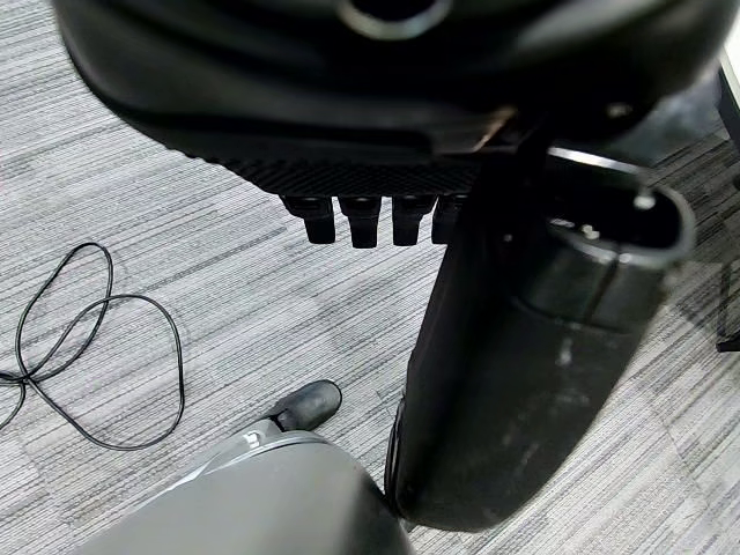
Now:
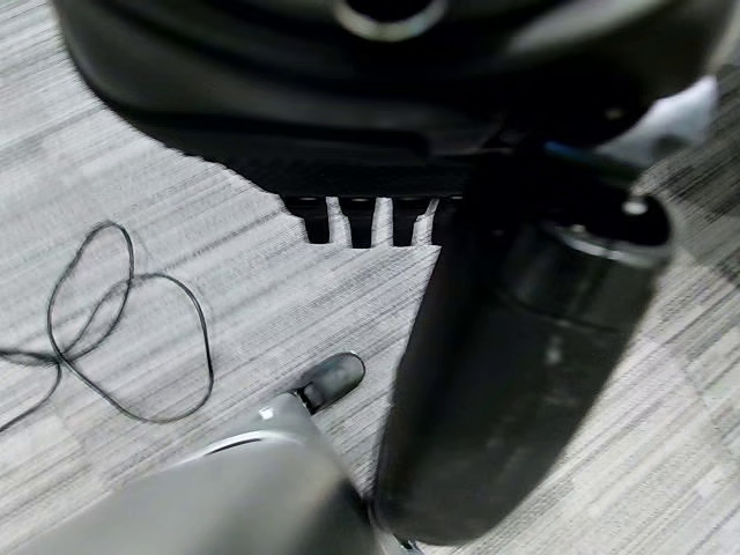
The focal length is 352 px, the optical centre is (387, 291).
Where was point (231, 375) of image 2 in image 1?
[204, 401]
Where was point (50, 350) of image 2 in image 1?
[17, 371]
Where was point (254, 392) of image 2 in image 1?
[227, 420]
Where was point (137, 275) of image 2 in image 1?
[114, 296]
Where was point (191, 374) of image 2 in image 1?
[162, 399]
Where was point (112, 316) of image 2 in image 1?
[85, 337]
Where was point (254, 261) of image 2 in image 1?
[235, 286]
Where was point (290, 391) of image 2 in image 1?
[266, 418]
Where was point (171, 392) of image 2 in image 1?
[140, 418]
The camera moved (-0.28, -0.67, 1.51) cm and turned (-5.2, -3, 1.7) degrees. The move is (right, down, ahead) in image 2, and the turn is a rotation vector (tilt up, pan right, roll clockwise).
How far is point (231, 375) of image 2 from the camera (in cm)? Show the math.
Same point in image 1: (204, 401)
Lens distortion: small
Corrected for the turn = (204, 401) rotated by (5.2, 3, -1.7) degrees = (234, 369)
Shift in y = 369 - 375 = -6 px, too small to triangulate
Depth: about 58.0 cm
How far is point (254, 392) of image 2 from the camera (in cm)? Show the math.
Same point in image 1: (227, 420)
Lens distortion: small
Corrected for the turn = (227, 420) rotated by (5.2, 3, -1.7) degrees = (256, 387)
Shift in y = 387 - 392 = -5 px, too small to triangulate
Depth: about 58.3 cm
